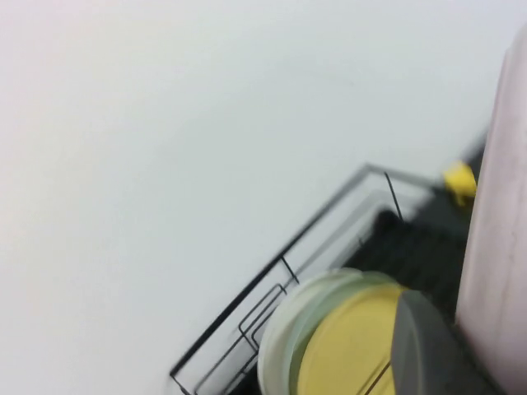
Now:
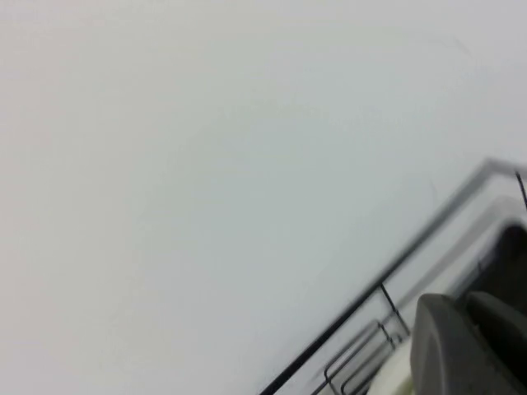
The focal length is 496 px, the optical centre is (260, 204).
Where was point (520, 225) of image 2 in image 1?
[390, 209]
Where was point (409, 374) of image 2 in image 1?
[294, 317]
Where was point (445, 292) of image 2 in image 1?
[333, 262]
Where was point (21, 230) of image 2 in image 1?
out of view
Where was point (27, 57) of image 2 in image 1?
out of view
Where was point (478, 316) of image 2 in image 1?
on the gripper
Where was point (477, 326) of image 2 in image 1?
on the gripper
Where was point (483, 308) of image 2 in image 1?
on the gripper
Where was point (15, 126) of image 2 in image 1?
out of view
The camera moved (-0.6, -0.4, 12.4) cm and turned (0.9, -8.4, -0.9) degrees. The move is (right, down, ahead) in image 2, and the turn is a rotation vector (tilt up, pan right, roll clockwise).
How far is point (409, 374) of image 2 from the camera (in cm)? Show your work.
Same point in image 1: (294, 317)
Lens distortion: small
Corrected for the turn = (294, 317) rotated by (-0.9, 8.4, 0.9) degrees = (367, 329)
Disparity in y = 329 - 374 = -45 px
Pixels from centre = 329 - 204 = 125 px
Depth = (focal length * move down - pixels from centre * move ahead) / disparity = (496 * (-0.4) - 125 * 12.4) / (-45) = (-198.4 - 1550) / (-45) = -1748.4 / (-45) = 38.9 cm
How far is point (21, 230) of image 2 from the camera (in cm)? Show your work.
Same point in image 1: out of view, so can't triangulate
Estimated depth ~ 37.9 cm
